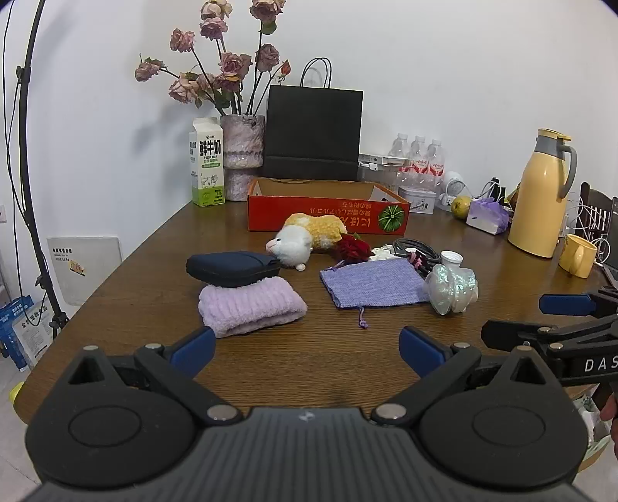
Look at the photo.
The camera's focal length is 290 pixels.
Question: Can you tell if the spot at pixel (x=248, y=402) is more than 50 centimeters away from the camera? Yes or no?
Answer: No

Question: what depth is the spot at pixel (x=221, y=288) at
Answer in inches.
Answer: 11.0 inches

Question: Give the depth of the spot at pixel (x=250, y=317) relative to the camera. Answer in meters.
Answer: 0.262 meters

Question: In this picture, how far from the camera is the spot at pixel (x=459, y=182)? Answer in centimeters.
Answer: 82.2 centimeters

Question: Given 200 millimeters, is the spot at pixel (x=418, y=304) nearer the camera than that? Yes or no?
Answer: No

